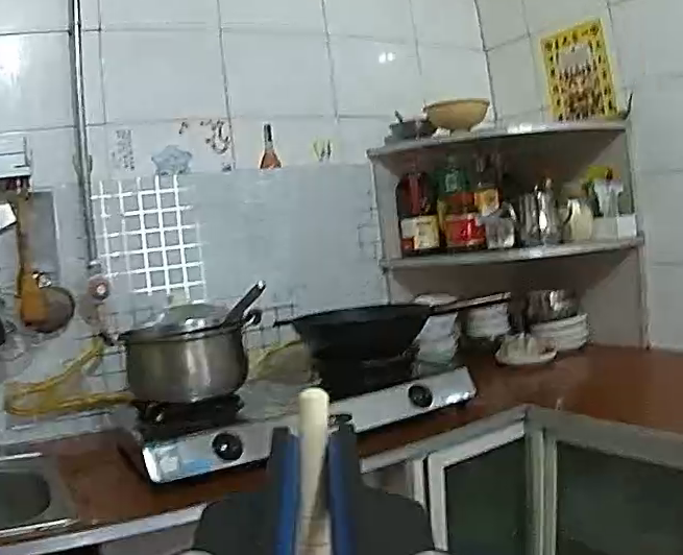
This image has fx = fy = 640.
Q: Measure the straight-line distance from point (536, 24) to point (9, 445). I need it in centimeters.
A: 192.2 cm
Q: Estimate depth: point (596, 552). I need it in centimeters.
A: 125.9 cm
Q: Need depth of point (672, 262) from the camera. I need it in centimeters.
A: 159.7 cm
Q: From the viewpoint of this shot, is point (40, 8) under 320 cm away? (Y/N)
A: Y
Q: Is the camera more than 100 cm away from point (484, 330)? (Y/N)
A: Y
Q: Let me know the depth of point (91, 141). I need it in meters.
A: 1.448 m
